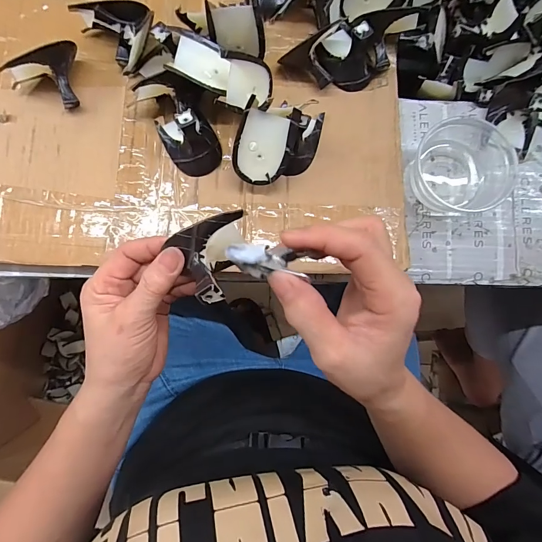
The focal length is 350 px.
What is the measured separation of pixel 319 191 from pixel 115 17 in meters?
0.247

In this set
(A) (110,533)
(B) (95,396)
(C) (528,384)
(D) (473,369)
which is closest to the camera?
(A) (110,533)

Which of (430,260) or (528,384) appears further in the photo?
(528,384)

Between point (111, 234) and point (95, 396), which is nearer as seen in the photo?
point (95, 396)

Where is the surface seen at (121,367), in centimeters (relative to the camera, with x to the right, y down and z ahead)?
(-10.4, 6.7, 24.1)

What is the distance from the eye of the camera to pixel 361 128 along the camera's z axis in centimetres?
35.7

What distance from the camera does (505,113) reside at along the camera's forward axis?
36.8cm

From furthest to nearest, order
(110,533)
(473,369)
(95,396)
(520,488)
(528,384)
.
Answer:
1. (473,369)
2. (528,384)
3. (520,488)
4. (95,396)
5. (110,533)

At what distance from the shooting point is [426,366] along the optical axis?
3.174 ft

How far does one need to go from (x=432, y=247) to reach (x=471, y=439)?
0.176 metres

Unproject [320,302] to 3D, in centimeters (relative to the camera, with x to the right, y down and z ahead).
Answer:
(2.8, 1.7, 19.9)

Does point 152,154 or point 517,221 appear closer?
point 152,154

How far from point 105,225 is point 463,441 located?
35.9cm

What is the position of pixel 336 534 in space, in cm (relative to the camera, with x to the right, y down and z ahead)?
(3.6, 14.8, 20.4)

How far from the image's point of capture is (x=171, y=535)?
204 mm

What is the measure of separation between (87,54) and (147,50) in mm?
61

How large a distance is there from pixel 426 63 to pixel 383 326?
34.3 centimetres

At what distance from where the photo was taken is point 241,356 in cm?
46.5

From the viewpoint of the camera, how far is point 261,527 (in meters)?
0.210

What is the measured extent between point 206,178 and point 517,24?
338 mm

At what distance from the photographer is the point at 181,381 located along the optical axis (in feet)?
1.402

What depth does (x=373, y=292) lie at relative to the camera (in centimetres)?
19.9

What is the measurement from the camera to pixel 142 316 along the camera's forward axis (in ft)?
0.775
